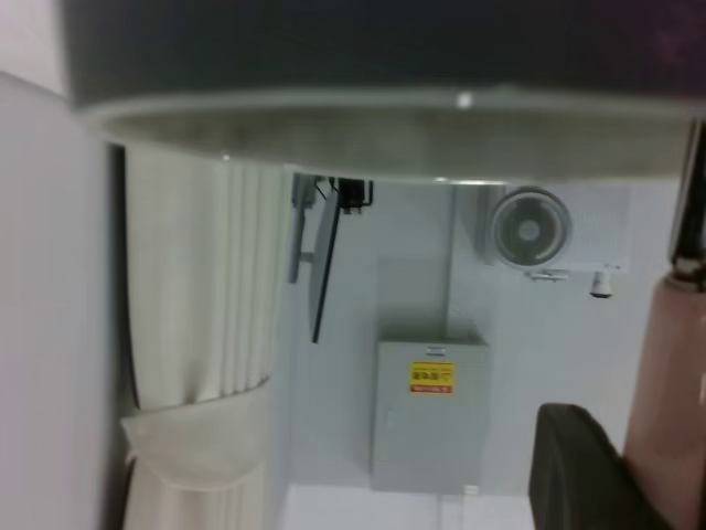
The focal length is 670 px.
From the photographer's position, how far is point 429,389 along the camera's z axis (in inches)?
129.54

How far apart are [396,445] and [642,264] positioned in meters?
1.470

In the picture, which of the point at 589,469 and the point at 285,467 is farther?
the point at 285,467

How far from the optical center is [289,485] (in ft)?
11.105

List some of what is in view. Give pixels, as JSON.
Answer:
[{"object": "pink spoon", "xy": [669, 385]}, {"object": "cup", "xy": [330, 45]}]

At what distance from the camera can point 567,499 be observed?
9.0 cm

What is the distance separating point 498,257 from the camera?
3.099m

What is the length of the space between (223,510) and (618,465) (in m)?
0.771

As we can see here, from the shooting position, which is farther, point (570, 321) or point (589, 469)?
point (570, 321)

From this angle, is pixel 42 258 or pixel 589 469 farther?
pixel 42 258

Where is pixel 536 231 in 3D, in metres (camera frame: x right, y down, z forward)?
(0.832, -0.173, 2.958)

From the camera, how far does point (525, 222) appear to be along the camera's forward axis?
2957 mm

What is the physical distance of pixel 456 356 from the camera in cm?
327.6

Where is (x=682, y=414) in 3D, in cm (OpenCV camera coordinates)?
(5.0, 2.2, 10.1)

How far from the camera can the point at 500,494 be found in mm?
3355

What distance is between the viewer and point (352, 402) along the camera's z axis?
333.9 cm

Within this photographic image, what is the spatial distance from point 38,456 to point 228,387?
23.5cm

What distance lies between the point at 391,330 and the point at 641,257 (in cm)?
124.1
